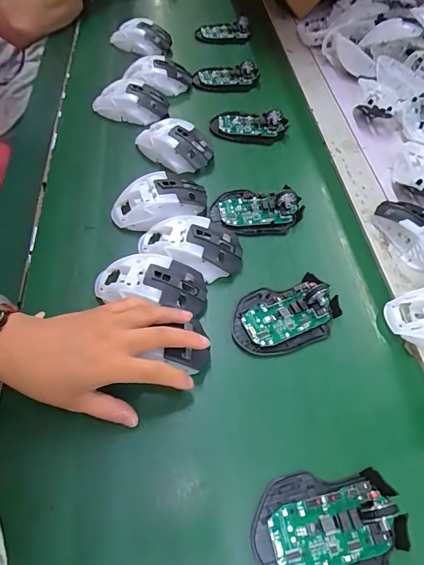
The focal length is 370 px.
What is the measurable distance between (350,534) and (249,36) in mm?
775

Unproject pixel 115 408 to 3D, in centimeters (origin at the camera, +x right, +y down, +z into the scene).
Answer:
(-7.9, 10.3, 30.0)

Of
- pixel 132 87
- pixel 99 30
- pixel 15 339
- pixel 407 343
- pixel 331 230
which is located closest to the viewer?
pixel 15 339

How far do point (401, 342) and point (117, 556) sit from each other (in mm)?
319

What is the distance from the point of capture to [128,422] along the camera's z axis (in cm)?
30.8

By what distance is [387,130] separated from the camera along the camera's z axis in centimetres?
57.7

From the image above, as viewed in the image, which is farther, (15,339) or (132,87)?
(132,87)

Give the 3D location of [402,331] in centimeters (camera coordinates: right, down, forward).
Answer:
(19.2, 5.0, 36.9)

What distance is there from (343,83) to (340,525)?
0.64 meters

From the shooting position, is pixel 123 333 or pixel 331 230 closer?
pixel 123 333

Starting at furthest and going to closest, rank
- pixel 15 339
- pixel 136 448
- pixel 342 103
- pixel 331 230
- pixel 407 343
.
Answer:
pixel 342 103, pixel 331 230, pixel 407 343, pixel 136 448, pixel 15 339

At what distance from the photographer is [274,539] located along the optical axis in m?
0.27

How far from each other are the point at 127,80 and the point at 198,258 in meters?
0.33

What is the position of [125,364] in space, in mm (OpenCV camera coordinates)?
(-67, 63, 283)

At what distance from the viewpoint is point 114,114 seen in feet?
1.81

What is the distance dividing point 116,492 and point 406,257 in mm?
387

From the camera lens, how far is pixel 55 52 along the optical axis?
2.132 ft

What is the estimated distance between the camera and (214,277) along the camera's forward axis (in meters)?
0.40

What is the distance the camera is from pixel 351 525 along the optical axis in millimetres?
277

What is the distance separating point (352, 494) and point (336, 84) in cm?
62.1

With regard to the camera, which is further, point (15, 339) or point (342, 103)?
point (342, 103)

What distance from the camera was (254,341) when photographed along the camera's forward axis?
1.173 ft

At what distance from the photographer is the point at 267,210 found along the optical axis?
0.45 m
